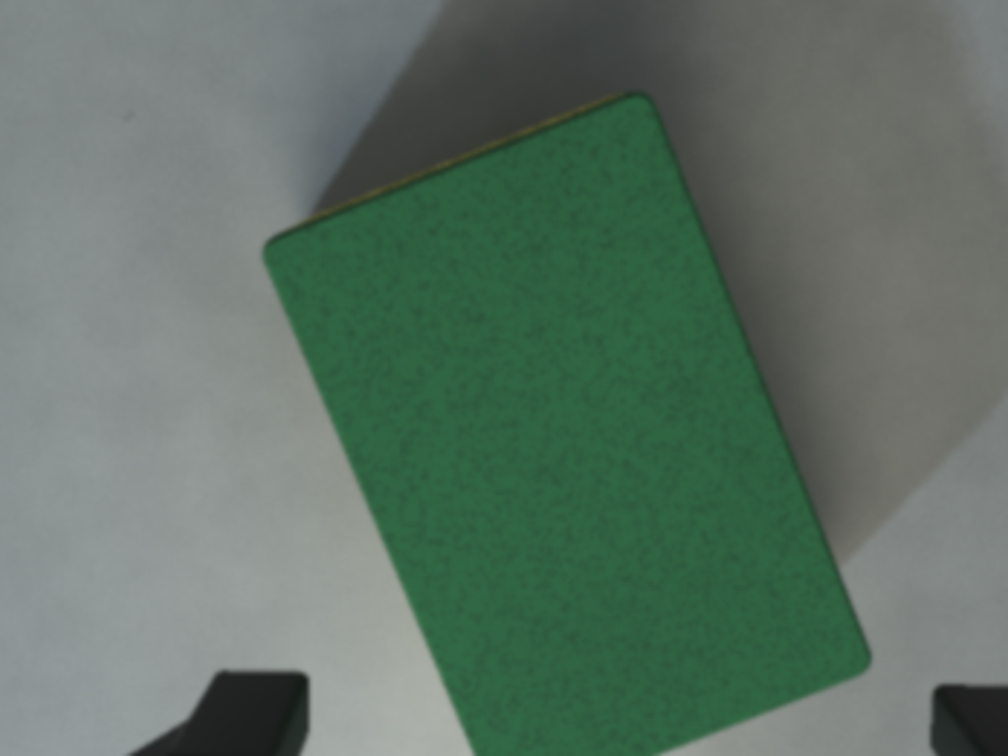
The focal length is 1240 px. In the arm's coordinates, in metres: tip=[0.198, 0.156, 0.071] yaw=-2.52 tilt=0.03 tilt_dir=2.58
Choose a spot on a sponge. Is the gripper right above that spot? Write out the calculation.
Sponge: pixel (569, 450)
Where the gripper would land: (584, 478)
Error right in the image ≈ -0.003 m
Error up in the image ≈ 0.005 m
Image right, in the arm's axes = (cos(yaw), sin(yaw)) = (cos(-2.52), sin(-2.52)) = (-0.813, -0.582)
Image up, in the arm's axes = (-sin(yaw), cos(yaw)) = (0.582, -0.813)
Move = error right × image right + error up × image up = -0.003 × (-0.813, -0.582) + 0.005 × (0.582, -0.813) = (0.005, -0.002) m
New position = tip + move = (0.198, 0.156) + (0.005, -0.002) = (0.203, 0.154) m
Distance to move = √(0.005² + (-0.002)²) = 0.005 m
Lined up (within 0.02 m)? 0.005 < 0.02, so yes
